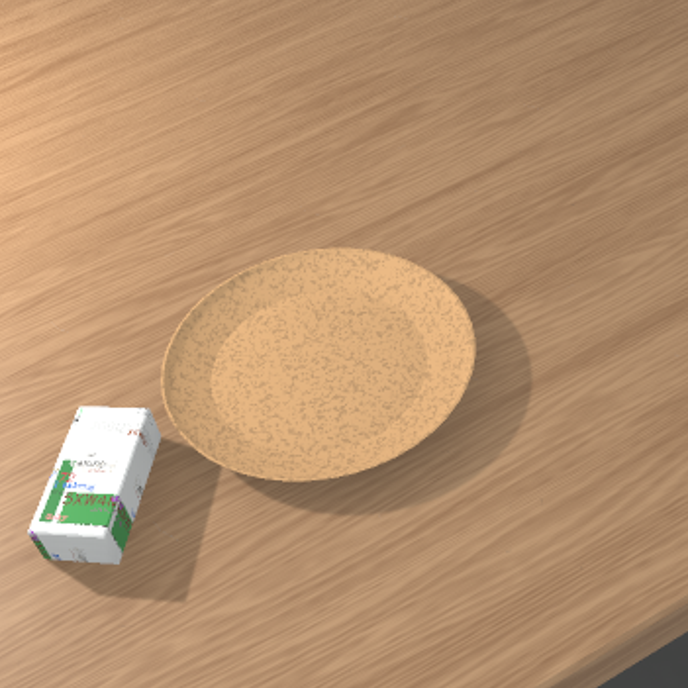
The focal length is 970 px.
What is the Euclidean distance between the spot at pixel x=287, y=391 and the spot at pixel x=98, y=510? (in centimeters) 10.7
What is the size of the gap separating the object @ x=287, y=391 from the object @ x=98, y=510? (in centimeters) 0.7
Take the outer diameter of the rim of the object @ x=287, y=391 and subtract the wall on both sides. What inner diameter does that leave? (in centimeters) 14.7
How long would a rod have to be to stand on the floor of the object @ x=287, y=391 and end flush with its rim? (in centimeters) 1.0
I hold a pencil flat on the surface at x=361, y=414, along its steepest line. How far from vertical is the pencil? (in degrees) 90
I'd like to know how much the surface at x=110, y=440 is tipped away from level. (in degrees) 0
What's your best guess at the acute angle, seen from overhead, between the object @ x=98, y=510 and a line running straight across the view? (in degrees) 82
